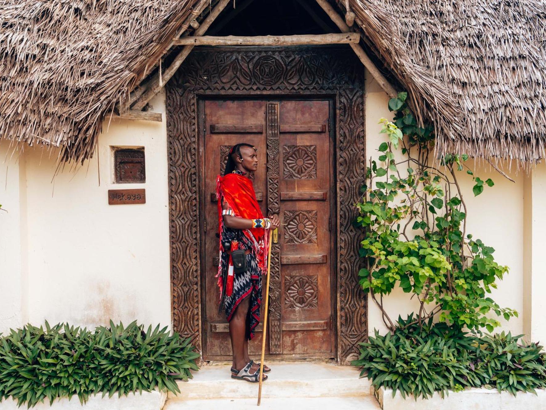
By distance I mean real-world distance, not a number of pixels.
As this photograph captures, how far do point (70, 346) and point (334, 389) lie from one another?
207 cm

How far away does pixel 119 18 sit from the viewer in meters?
3.63

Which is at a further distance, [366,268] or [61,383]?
[366,268]

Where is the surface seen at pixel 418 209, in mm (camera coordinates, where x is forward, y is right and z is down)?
(3729, 1241, 36)

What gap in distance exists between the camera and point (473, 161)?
3.71m

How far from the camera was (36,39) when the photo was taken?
3.53 meters

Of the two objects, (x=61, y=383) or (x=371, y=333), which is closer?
(x=61, y=383)

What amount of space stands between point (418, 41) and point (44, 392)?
156 inches

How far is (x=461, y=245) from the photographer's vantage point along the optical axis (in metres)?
3.63

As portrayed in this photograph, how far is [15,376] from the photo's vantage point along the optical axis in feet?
10.6

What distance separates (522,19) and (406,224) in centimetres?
208

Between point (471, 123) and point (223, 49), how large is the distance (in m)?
2.12

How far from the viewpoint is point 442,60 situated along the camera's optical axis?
3604 mm

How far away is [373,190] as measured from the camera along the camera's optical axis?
12.1 feet

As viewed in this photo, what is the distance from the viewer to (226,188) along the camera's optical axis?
3.34 metres

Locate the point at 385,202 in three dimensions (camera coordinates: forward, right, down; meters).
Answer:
(3.58, 0.92, -0.02)

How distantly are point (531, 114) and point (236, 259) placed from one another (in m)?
2.57

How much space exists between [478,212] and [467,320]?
924mm

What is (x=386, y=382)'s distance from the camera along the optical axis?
3.29m

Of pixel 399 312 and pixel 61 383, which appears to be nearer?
pixel 61 383

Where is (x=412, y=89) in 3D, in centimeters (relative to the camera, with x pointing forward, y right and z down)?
(333, 106, -88)
